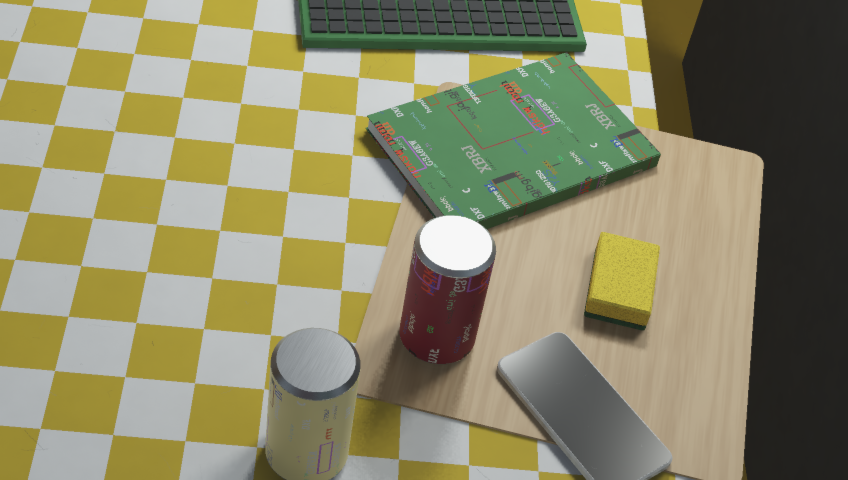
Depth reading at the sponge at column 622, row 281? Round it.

123 centimetres

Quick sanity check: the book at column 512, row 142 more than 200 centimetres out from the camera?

Nope

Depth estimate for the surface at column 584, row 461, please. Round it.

112 centimetres

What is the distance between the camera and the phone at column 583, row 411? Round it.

115 centimetres

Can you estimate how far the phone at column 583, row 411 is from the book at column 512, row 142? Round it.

31 centimetres

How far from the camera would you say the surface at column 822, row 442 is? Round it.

178 centimetres

